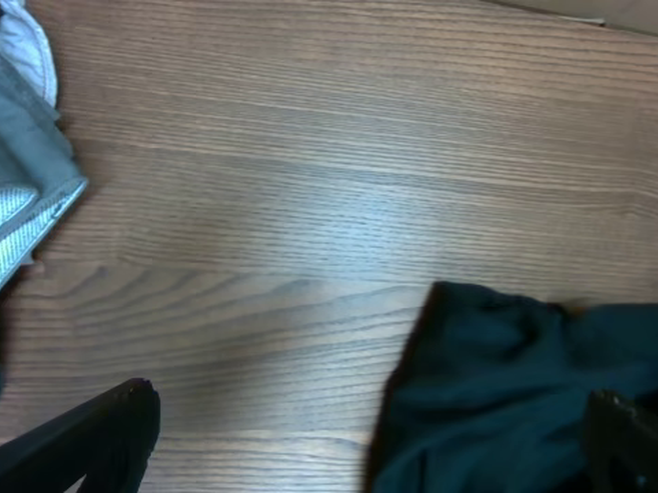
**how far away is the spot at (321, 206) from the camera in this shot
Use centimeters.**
36.0 cm

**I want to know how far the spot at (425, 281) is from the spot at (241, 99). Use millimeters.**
207 mm

